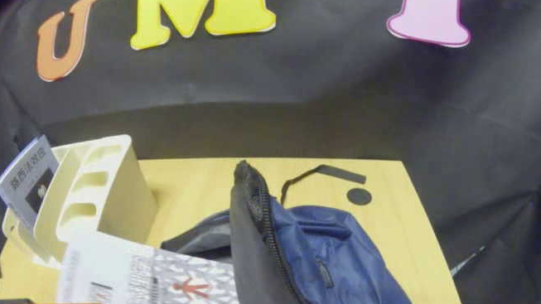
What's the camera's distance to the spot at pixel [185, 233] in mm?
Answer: around 462mm
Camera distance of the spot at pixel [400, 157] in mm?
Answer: around 648mm
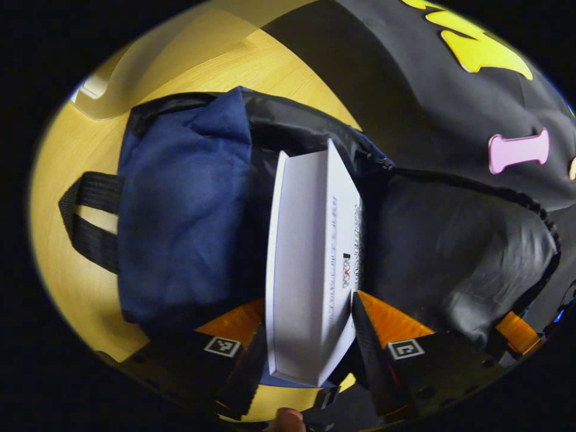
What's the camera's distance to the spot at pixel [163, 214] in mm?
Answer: around 111mm
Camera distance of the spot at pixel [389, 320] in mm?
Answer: around 79mm
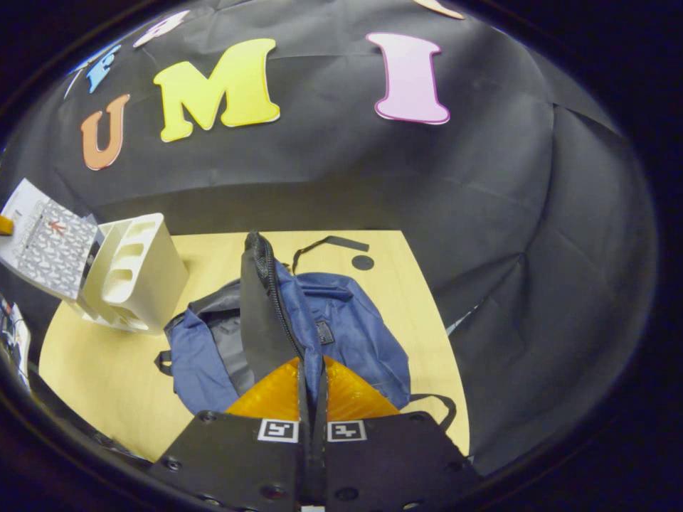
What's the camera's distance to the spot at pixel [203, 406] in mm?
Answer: around 239mm
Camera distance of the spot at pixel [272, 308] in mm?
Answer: around 140mm
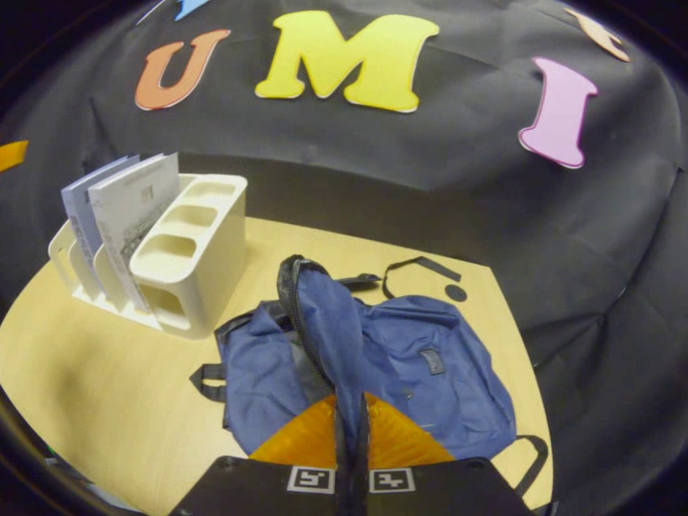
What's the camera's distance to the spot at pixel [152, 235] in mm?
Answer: around 346mm
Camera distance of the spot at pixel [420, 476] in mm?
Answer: around 54mm
